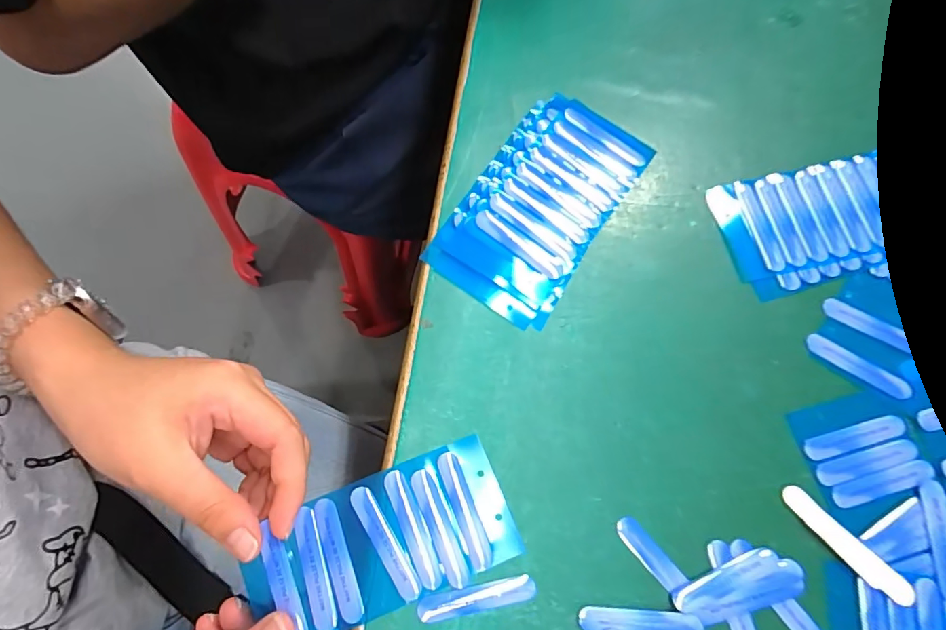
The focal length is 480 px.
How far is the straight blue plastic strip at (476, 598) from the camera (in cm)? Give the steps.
Endpoints: (417, 613), (536, 585)
Actual span ≈ 5.3 cm
Apparent span = √((536 - 417)² + (613 - 585)²) = 122 px
Distance from the camera = focal length × actual span / apparent span = 480 × 5.3 / 122 = 20.9 cm
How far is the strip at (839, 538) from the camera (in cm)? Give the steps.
Endpoints: (782, 489), (913, 605)
Actual span ≈ 7.8 cm
Apparent span = √((913 - 782)² + (605 - 489)²) = 175 px
Distance from the camera = focal length × actual span / apparent span = 480 × 7.8 / 175 = 21.4 cm
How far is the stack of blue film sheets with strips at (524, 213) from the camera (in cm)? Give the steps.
Endpoints: (597, 114), (476, 300)
Actual span ≈ 11.7 cm
Apparent span = √((597 - 476)² + (300 - 114)²) = 222 px
Distance from the camera = focal length × actual span / apparent span = 480 × 11.7 / 222 = 25.3 cm
